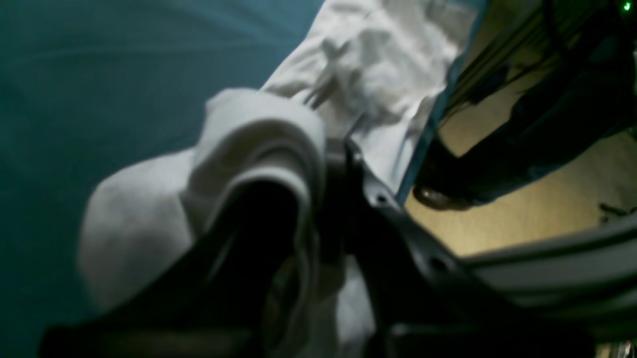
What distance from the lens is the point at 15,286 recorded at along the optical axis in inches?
7.30

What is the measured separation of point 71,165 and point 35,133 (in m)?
0.045

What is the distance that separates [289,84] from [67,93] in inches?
8.09

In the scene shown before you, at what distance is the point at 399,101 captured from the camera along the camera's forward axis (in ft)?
1.074

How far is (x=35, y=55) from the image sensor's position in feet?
0.822

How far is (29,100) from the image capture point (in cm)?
23.4

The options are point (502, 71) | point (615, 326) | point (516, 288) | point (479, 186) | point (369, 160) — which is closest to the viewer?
point (615, 326)

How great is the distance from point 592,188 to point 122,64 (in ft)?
7.393

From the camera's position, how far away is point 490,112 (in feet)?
5.081

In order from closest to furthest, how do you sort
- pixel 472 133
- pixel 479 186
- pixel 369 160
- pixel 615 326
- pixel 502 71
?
pixel 615 326 < pixel 369 160 < pixel 502 71 < pixel 479 186 < pixel 472 133

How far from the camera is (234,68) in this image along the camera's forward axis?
0.992 feet

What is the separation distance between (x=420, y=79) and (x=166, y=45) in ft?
0.970

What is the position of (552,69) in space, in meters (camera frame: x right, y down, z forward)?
(0.665, -0.326, 0.776)

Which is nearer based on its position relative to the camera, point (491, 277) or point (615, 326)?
point (615, 326)

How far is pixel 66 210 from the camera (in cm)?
21.1

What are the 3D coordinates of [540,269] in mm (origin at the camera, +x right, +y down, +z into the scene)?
(162, 66, 200)

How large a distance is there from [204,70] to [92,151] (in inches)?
5.22

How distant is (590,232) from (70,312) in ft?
1.191

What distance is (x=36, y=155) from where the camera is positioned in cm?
21.9

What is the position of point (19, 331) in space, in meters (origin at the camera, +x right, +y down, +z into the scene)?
(-0.206, 0.101, 0.177)

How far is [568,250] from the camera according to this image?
0.188 metres

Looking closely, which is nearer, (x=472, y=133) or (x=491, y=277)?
(x=491, y=277)

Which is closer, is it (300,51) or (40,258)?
(40,258)
